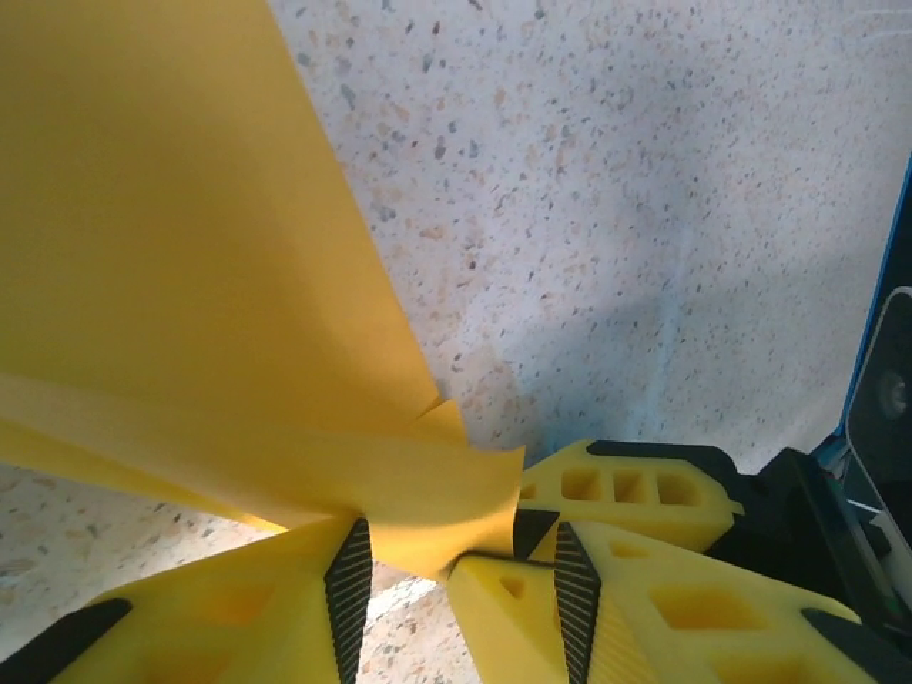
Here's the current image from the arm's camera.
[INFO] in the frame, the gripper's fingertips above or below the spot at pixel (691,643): above
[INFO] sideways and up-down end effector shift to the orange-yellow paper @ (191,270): 0.043 m to the left, 0.044 m up
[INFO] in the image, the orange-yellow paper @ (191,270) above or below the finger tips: above
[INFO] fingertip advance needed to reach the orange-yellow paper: 0.013 m
